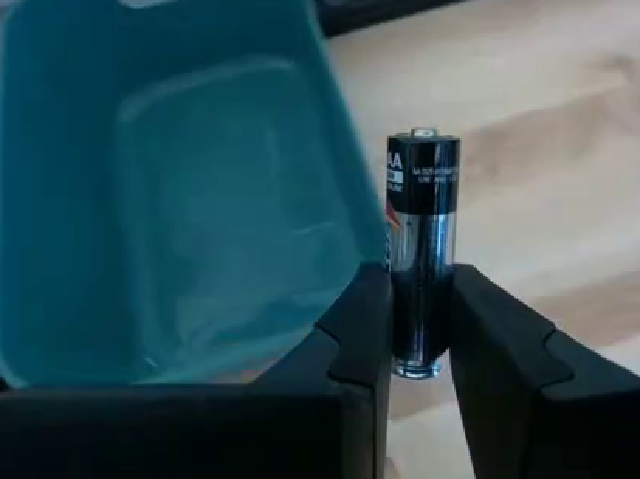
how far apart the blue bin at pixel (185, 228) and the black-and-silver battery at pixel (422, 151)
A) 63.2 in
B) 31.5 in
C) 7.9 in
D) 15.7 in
C
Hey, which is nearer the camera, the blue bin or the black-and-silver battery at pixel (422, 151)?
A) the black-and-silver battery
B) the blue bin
A
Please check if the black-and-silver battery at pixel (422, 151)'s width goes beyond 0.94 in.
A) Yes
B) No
B
